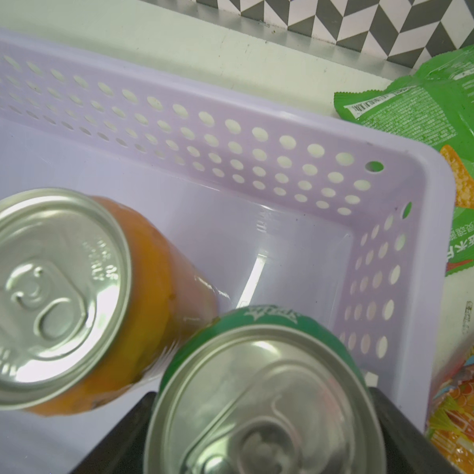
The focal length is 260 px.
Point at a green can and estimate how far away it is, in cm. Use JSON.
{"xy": [264, 394], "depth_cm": 6.7}
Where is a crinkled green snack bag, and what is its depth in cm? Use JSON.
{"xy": [467, 157], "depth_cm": 18.0}
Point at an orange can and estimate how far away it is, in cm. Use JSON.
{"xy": [29, 295], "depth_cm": 7.6}
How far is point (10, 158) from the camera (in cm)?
21.6
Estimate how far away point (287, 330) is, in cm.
6.9
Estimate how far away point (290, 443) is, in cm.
6.4
